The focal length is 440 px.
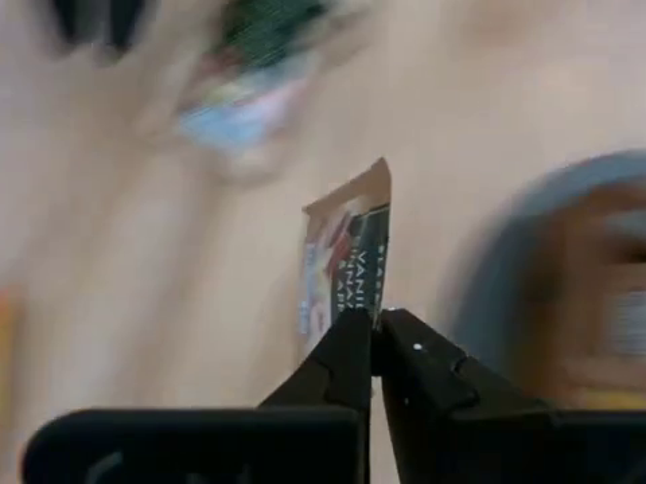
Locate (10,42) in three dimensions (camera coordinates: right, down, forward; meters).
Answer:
(-0.148, -0.095, 0.210)

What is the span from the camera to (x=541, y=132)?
9.88 inches

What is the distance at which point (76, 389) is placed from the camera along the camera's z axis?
0.562ft

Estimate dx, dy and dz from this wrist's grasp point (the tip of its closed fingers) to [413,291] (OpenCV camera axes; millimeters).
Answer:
(30, 4, 99)

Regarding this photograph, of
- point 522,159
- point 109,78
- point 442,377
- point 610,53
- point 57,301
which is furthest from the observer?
point 610,53

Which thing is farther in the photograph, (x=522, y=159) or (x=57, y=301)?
(x=522, y=159)

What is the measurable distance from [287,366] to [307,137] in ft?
0.366

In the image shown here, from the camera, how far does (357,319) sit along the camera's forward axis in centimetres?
9.5

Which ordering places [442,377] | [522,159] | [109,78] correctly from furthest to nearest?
[522,159], [109,78], [442,377]

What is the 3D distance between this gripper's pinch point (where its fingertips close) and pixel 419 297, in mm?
104

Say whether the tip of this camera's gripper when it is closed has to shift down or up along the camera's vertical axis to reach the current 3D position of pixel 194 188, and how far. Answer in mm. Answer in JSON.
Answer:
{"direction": "up", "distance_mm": 43}

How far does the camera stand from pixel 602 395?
173 millimetres

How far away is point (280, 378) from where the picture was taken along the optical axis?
18.6 centimetres

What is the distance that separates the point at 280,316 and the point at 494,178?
0.137m

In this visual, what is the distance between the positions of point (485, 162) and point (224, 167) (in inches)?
5.45

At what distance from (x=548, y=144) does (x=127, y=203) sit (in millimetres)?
227

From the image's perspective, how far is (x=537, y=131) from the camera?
0.251 meters

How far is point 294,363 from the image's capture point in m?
0.189

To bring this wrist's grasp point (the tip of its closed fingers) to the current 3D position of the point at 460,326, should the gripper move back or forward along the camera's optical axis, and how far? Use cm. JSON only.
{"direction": "forward", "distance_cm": 9.7}

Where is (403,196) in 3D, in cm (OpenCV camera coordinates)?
(4.1, -2.3, 22.2)

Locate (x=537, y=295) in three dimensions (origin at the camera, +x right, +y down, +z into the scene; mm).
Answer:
(106, 26, 214)

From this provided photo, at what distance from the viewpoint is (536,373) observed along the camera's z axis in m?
0.198

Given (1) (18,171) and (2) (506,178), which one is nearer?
(1) (18,171)

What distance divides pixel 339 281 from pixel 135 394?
10.1cm

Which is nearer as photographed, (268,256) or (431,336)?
(431,336)

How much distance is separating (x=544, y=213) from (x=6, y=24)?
0.286m

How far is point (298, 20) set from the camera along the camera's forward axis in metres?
0.219
